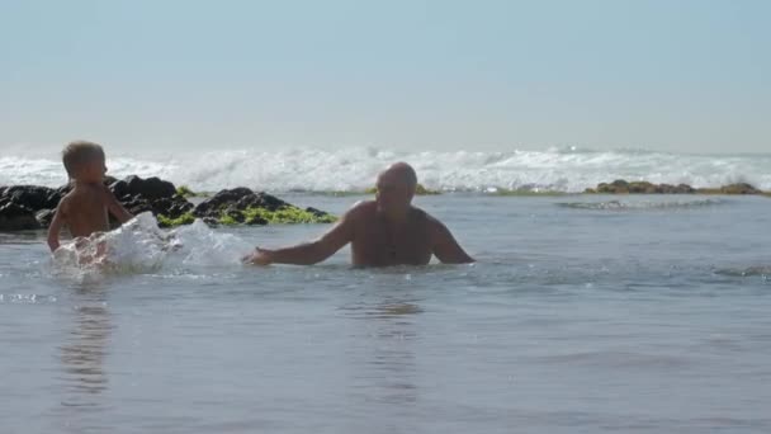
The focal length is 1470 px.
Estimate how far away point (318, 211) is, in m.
19.66
